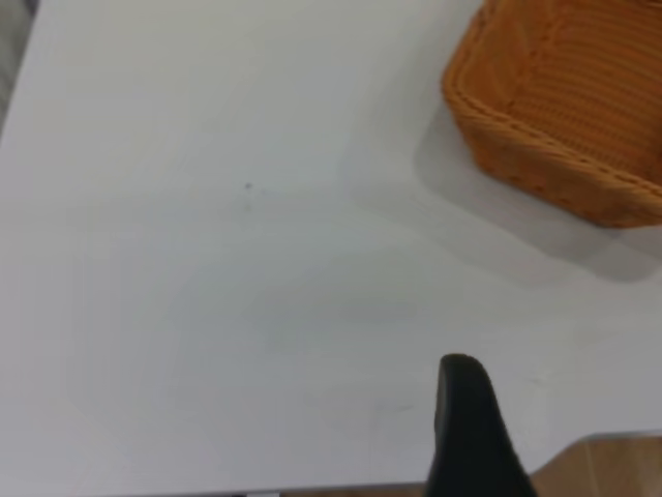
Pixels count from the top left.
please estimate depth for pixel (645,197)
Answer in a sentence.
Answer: It's about 375 mm away.
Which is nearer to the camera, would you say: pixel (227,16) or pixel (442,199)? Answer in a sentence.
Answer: Pixel (442,199) is closest.
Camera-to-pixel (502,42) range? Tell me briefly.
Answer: Approximately 478 mm.
